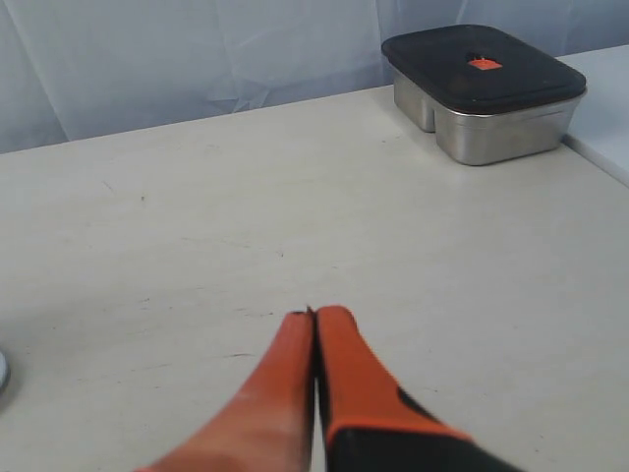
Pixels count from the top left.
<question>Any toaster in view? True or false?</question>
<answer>false</answer>
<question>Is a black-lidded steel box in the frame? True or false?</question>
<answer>true</answer>
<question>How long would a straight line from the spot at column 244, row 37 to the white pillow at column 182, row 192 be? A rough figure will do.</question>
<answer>not in the image</answer>
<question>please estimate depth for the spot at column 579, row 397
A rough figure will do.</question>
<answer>~28cm</answer>
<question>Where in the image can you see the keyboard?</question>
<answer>can't see any keyboard</answer>
